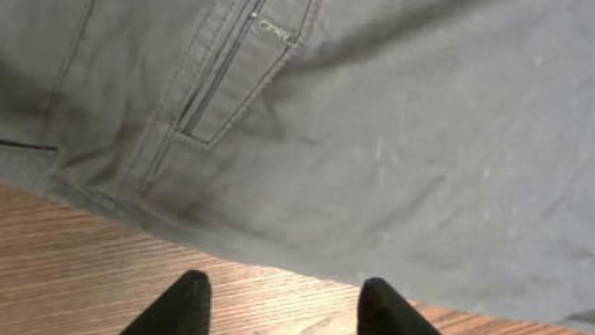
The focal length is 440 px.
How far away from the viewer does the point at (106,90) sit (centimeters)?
21.0 centimeters.
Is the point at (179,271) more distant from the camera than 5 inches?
yes
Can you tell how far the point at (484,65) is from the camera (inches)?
That's 9.7 inches.
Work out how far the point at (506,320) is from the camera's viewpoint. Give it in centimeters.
32.4 centimeters or so.
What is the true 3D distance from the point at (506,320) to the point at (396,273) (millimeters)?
Somewhere around 103 millimeters.
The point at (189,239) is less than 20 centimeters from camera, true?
no
